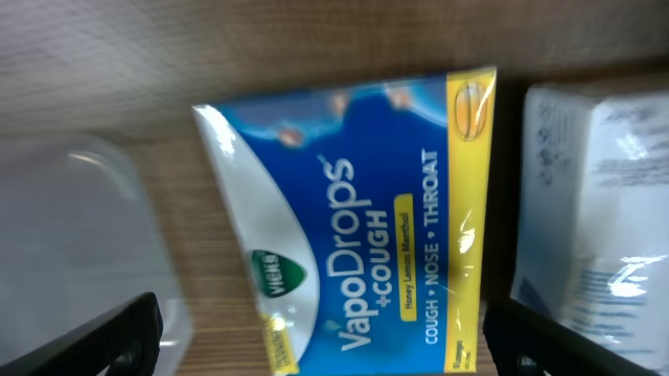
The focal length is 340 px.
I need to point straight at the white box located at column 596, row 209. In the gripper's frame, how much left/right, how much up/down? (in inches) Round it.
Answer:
Right 3 inches, then up 1 inch
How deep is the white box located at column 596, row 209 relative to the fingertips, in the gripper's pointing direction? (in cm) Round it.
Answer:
About 1 centimeter
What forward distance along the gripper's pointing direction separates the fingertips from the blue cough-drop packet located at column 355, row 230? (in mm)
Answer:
About 19 millimeters
